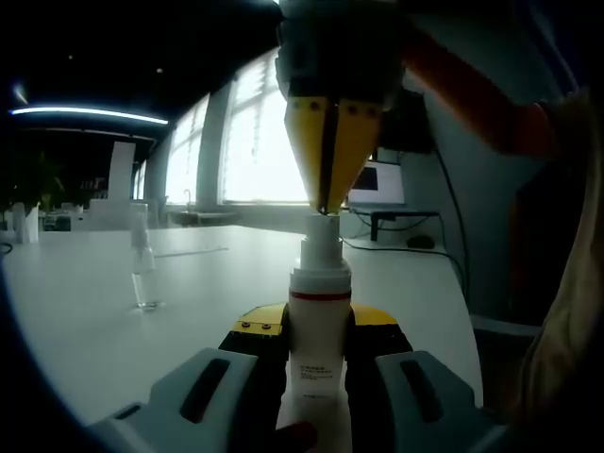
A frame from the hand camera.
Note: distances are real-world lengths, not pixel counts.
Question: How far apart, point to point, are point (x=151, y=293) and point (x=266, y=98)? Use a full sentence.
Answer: The segment joining point (x=151, y=293) and point (x=266, y=98) has a length of 2.11m.

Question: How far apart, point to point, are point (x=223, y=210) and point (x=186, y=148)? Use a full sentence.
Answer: The segment joining point (x=223, y=210) and point (x=186, y=148) has a length of 1.83m.

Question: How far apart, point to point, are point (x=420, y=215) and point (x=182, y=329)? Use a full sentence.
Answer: The segment joining point (x=420, y=215) and point (x=182, y=329) has a length of 0.86m.

